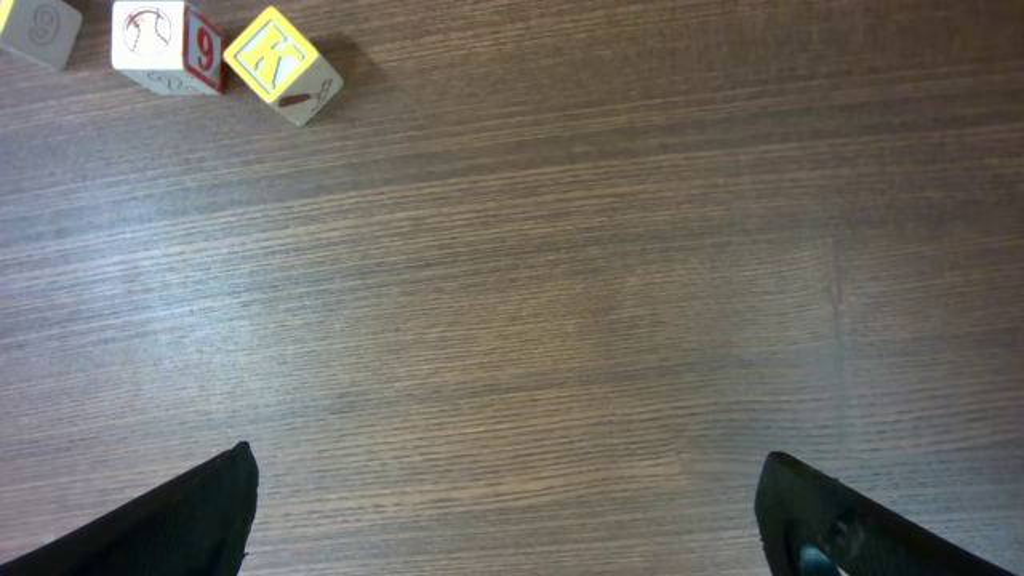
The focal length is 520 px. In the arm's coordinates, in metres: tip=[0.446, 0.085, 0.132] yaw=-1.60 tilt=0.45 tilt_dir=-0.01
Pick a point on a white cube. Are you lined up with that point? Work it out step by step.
White cube: pixel (165, 39)
Going straight down, the gripper lands at: (510, 370)
Error right in the picture: about -0.144 m
Error up in the picture: about 0.139 m
Picture right, in the arm's axes = (cos(yaw), sin(yaw)) = (cos(-1.60), sin(-1.60)) = (-0.029, -1.000)
Picture up, in the arm's axes = (-sin(yaw), cos(yaw)) = (1.000, -0.029)
Move = error right * picture right + error up * picture up = -0.144 * (-0.029, -1.000) + 0.139 * (1.000, -0.029) = (0.143, 0.140) m
Target = tip + move = (0.446, 0.085) + (0.143, 0.140) = (0.589, 0.225) m
Length of the move = sqrt(0.143^2 + 0.140^2) = 0.200 m
Lined up (within 0.02 m)? 0.200 >= 0.02, so no
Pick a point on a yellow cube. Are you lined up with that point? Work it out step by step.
Yellow cube: pixel (272, 56)
Going straight down, the gripper lands at: (510, 370)
Error right in the picture: about -0.098 m
Error up in the picture: about 0.131 m
Picture right, in the arm's axes = (cos(yaw), sin(yaw)) = (cos(-1.60), sin(-1.60)) = (-0.029, -1.000)
Picture up, in the arm's axes = (-sin(yaw), cos(yaw)) = (1.000, -0.029)
Move = error right * picture right + error up * picture up = -0.098 * (-0.029, -1.000) + 0.131 * (1.000, -0.029) = (0.134, 0.094) m
Target = tip + move = (0.446, 0.085) + (0.134, 0.094) = (0.580, 0.179) m
Length of the move = sqrt(0.134^2 + 0.094^2) = 0.164 m
Lined up (within 0.02 m)? 0.164 >= 0.02, so no
